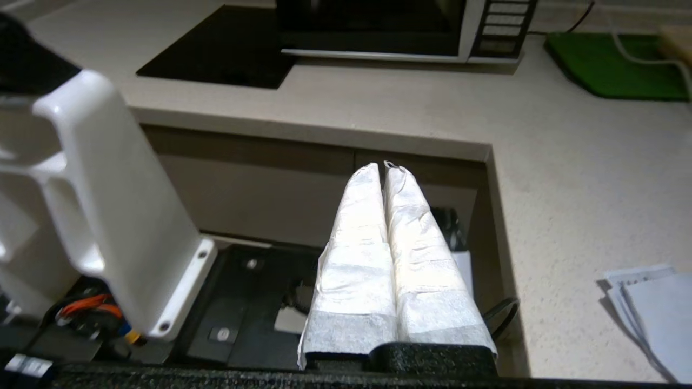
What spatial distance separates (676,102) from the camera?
2.162 feet

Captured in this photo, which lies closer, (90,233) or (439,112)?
(90,233)

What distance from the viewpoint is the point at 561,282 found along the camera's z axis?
0.39 metres

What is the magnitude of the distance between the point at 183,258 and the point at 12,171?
0.18 meters

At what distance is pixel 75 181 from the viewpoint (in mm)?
279

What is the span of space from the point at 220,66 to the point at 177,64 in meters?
0.10

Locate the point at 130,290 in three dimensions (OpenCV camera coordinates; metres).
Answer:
(-0.212, 0.092, 0.336)

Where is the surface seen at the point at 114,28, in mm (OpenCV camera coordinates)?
(-625, -450, 919)

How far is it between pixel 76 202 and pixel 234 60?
1.826 feet

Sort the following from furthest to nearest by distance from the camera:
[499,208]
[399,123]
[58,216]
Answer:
[399,123], [499,208], [58,216]

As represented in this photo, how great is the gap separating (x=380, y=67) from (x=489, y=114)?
25.9cm

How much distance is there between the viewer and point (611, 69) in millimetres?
734

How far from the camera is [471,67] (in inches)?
29.84

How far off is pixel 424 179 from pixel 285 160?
276 millimetres

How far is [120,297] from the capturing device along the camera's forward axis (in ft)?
1.09

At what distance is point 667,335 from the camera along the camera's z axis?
1.102ft

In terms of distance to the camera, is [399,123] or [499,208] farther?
[399,123]

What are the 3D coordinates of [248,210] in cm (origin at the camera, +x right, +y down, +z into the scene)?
(-24.2, 3.4, 84.2)

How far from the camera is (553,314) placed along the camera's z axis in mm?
364

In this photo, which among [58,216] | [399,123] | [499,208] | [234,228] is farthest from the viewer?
[234,228]

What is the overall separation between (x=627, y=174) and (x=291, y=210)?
629 mm

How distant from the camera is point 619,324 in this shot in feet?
1.17
